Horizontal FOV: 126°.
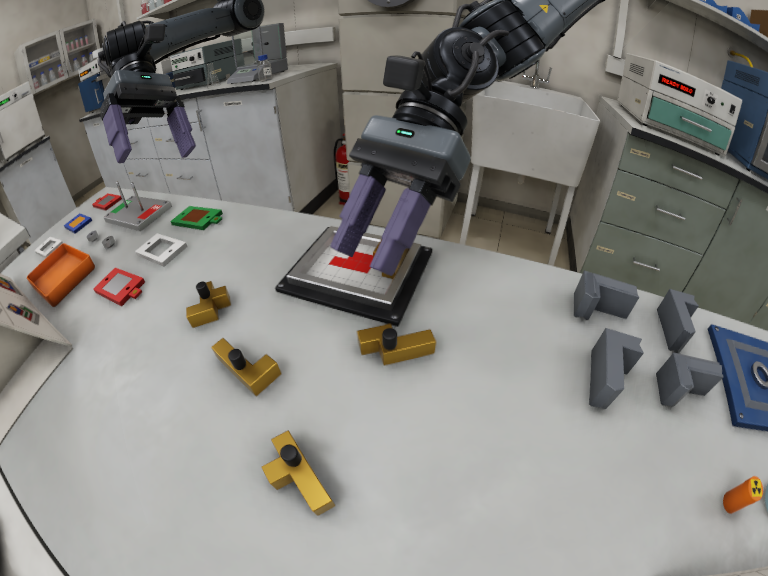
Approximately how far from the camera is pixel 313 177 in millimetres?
2078

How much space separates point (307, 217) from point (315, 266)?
0.455 ft

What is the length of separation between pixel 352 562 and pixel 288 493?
0.076 meters

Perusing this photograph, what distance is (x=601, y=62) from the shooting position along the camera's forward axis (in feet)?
4.448

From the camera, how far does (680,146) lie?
93.5 centimetres

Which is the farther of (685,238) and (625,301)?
(685,238)

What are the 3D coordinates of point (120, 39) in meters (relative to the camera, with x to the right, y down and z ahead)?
(-0.375, -0.354, 0.306)

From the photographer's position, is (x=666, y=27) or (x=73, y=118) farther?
(x=73, y=118)

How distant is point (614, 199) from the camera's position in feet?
4.058

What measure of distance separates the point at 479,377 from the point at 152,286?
446 mm

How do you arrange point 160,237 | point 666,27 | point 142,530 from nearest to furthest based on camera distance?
point 142,530 < point 160,237 < point 666,27

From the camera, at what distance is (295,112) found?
1.700m

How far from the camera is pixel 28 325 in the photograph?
286 millimetres

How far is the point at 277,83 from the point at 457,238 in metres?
1.299

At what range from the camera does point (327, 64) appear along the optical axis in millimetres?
1867

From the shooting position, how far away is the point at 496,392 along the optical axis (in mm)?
309

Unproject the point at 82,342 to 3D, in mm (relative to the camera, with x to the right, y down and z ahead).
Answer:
(-409, 74, 346)

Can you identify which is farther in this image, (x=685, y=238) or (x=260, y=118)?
(x=260, y=118)

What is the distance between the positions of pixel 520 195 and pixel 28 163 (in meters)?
4.005

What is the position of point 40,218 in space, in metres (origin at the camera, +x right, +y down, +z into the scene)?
(-3.112, -0.630, 2.030)

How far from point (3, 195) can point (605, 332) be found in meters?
3.988

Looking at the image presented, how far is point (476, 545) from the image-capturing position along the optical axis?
0.682 ft

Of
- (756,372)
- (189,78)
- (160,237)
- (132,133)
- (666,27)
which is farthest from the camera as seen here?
(132,133)
